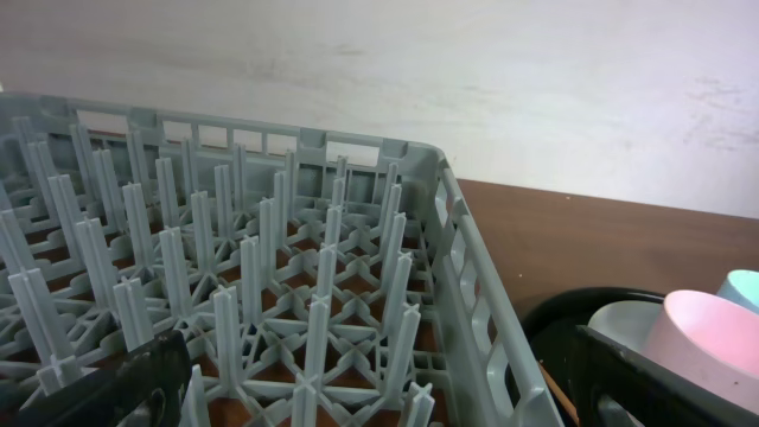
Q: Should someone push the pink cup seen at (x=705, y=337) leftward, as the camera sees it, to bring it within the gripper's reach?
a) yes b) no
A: a
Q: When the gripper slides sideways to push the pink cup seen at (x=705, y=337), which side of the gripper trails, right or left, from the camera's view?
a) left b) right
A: a
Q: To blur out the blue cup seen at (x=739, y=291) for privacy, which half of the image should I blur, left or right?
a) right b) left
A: a
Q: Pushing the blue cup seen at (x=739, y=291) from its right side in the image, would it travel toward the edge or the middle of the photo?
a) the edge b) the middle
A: b
